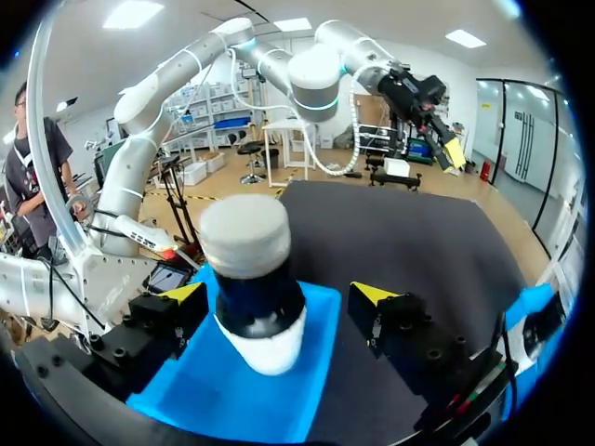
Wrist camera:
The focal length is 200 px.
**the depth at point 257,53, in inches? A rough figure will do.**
16 in.

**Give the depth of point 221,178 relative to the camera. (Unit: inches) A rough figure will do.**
105 in.

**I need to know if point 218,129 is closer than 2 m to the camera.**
No.

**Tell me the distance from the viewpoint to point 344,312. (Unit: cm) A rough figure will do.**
24 cm.

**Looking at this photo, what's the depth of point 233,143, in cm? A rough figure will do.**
235 cm.

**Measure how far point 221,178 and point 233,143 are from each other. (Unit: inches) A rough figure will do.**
22 in.

